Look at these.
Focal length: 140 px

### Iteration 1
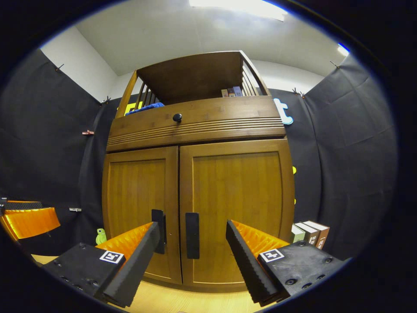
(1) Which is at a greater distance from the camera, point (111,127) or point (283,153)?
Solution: point (111,127)

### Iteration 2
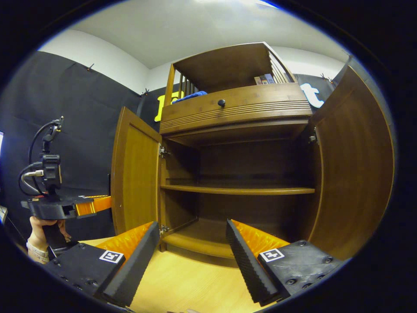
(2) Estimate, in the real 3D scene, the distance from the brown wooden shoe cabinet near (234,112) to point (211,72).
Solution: roughly 56.3 centimetres
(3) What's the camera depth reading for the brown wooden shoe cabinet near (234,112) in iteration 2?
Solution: roughly 42.3 centimetres
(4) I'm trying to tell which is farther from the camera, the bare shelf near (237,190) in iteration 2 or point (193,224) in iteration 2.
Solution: point (193,224) in iteration 2
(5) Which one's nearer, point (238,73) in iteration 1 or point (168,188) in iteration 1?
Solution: point (168,188) in iteration 1
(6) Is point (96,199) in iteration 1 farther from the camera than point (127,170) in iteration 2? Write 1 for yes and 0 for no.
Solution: 1
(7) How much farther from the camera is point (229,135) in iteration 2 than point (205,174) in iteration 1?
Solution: 20.1 centimetres
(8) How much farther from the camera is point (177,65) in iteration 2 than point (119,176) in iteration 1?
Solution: 31.7 centimetres
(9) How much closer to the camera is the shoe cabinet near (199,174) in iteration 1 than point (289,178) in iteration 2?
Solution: 28.1 centimetres
